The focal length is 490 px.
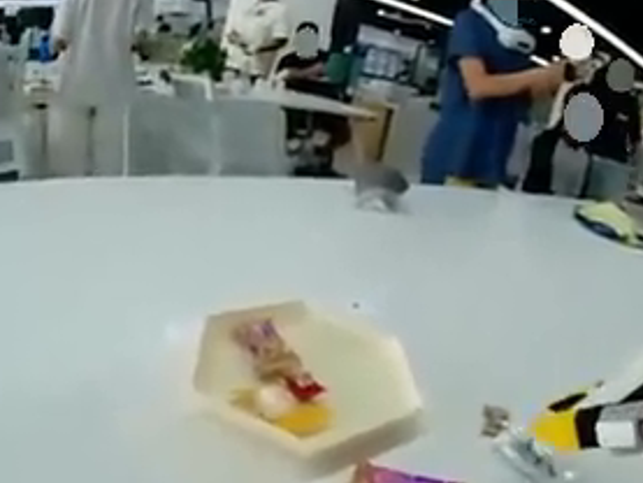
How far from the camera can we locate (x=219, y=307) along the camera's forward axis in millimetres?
555

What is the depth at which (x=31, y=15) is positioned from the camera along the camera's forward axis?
5.146 metres

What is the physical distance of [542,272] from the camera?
87.7 cm

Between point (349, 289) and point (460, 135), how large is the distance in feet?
3.624

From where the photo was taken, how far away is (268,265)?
68.2 centimetres

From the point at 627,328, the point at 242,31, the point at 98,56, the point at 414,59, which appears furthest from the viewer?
the point at 414,59

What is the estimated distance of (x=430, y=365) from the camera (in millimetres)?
512

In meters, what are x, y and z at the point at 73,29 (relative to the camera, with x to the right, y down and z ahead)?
(-1.096, -0.939, 1.813)

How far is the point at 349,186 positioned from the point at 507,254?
0.421 metres

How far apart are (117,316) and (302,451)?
0.271m

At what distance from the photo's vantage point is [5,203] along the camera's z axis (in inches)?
29.36

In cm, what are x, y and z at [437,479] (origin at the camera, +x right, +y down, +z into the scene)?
(8.5, 17.9, 33.3)

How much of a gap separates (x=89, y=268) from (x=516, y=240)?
2.853 ft

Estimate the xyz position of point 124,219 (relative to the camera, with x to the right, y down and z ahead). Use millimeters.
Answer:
(-319, -41, 753)

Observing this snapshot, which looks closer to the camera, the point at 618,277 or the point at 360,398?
the point at 360,398

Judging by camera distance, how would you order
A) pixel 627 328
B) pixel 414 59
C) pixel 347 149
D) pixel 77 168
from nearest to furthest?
pixel 627 328 → pixel 77 168 → pixel 347 149 → pixel 414 59

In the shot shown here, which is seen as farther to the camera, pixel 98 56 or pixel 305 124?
pixel 305 124

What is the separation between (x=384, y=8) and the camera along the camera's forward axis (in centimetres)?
566.5

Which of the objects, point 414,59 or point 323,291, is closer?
point 323,291

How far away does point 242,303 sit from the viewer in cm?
57.3

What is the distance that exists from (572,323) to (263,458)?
542mm

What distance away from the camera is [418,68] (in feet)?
18.807

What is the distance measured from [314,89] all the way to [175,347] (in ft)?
12.613
